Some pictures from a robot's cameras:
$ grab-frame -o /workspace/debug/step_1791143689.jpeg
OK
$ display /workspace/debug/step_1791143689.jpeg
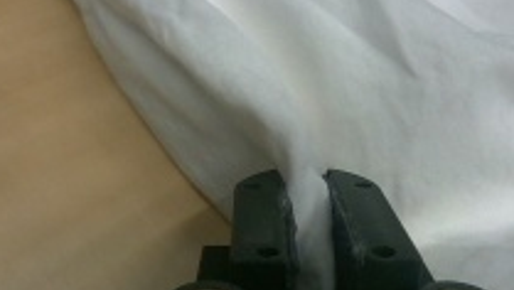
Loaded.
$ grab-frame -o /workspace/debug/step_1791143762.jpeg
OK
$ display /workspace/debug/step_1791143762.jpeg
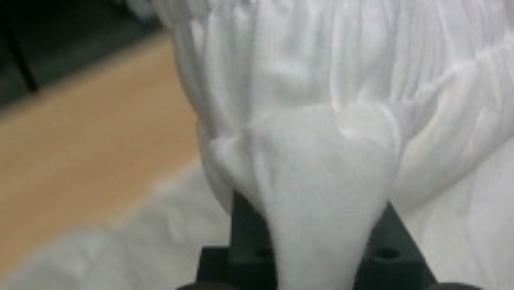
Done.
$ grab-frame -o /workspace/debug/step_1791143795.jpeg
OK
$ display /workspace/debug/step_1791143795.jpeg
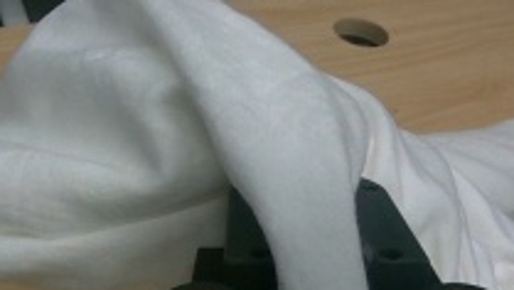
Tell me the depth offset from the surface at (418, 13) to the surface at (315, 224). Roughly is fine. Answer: -45cm
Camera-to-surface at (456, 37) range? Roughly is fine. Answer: 50cm
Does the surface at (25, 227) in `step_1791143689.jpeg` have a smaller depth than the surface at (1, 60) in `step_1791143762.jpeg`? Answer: yes
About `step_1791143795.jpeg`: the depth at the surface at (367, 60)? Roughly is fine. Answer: 45cm
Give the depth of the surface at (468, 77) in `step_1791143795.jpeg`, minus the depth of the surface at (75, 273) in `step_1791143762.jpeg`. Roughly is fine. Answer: 14cm
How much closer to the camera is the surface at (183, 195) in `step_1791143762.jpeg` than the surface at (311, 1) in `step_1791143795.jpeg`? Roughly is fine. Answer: 18cm
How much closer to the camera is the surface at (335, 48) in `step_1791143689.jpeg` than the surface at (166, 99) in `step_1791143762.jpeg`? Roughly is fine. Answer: 29cm
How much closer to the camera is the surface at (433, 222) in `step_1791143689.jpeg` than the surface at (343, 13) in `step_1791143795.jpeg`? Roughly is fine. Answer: 40cm
